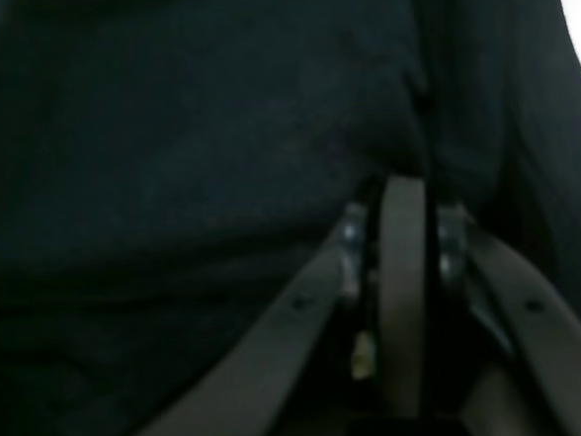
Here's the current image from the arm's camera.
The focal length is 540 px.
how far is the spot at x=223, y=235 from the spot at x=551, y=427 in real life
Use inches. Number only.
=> 5.0
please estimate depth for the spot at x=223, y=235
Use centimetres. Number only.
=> 17.2
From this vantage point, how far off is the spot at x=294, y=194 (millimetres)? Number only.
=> 166
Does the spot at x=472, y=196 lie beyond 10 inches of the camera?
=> No.
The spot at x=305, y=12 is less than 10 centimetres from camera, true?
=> No.
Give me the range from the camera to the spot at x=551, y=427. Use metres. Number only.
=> 0.058
